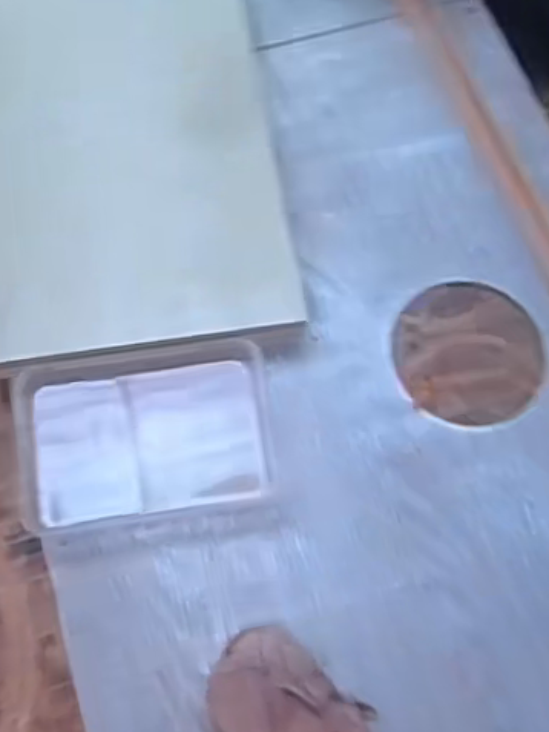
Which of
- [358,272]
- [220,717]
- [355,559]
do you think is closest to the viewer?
[220,717]

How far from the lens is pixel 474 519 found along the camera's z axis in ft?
2.005

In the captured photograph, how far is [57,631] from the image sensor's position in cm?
58.4

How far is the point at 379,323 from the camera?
667 mm

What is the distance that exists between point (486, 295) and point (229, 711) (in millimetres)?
358

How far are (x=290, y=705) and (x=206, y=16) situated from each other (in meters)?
0.512

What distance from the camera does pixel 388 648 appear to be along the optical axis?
575 millimetres

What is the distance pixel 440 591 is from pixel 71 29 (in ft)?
1.644

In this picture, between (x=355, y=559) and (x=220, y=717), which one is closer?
(x=220, y=717)

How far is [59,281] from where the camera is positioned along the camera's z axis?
617 millimetres

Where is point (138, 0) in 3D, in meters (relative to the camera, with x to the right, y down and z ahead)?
(-0.109, -0.293, 0.688)

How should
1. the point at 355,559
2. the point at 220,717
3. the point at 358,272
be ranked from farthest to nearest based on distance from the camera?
the point at 358,272 > the point at 355,559 > the point at 220,717

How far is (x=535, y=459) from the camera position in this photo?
0.630m

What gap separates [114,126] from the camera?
65.7 cm

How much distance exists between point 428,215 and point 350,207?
0.202ft

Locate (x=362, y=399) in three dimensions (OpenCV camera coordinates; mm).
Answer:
(63, 24, 641)

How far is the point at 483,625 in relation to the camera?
1.889 feet

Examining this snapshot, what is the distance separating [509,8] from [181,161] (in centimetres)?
49.6

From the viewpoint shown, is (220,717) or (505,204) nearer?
(220,717)

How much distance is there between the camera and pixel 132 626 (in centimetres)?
57.5

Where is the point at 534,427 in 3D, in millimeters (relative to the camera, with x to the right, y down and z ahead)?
(185, 43, 638)

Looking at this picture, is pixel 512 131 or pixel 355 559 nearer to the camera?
pixel 355 559

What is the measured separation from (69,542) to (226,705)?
14.9 centimetres
